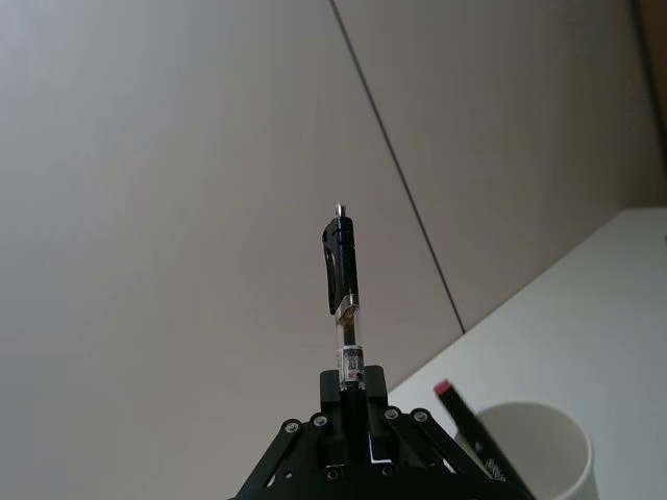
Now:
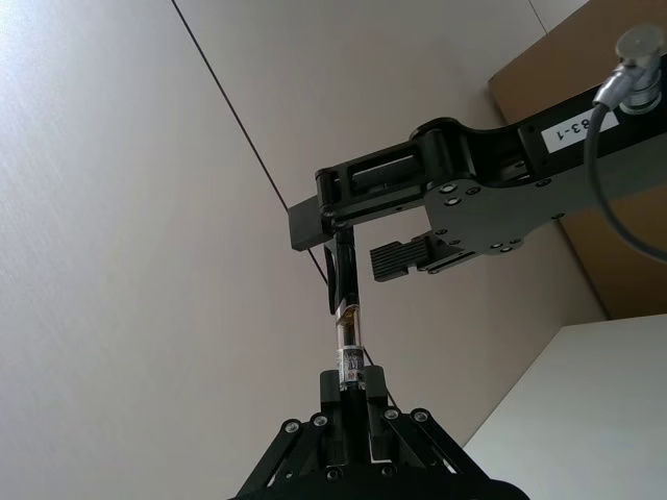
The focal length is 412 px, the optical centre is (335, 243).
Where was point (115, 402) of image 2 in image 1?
[172, 221]
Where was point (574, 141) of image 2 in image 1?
out of view
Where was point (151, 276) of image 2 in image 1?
[204, 100]
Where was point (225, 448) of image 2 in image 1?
[273, 275]
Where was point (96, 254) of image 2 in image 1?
[147, 70]
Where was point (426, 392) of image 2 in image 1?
[469, 252]
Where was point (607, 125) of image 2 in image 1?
out of view
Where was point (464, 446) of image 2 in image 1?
[496, 307]
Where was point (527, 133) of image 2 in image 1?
moved
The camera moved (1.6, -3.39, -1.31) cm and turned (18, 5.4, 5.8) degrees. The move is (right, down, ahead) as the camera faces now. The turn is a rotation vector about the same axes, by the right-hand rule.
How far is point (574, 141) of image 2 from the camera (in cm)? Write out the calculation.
Match in image 1: out of view, so can't triangulate
Depth by eye ~ 14.1 cm
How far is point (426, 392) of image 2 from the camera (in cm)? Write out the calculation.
Match in image 1: (469, 252)
Lens distortion: small
Corrected for the turn = (469, 252) rotated by (-18, -5.4, -5.8) degrees = (440, 372)
Parallax in y = 372 - 392 = -20 px
Pixels from centre = 372 - 243 = 129 px
Depth = (focal length * move down - pixels from centre * move ahead) / parallax = (412 * (-3.39) - 129 * (-1.31)) / (-20) = (-1396.68 - (-168.99)) / (-20) = -1227.69 / (-20) = 61.4 cm
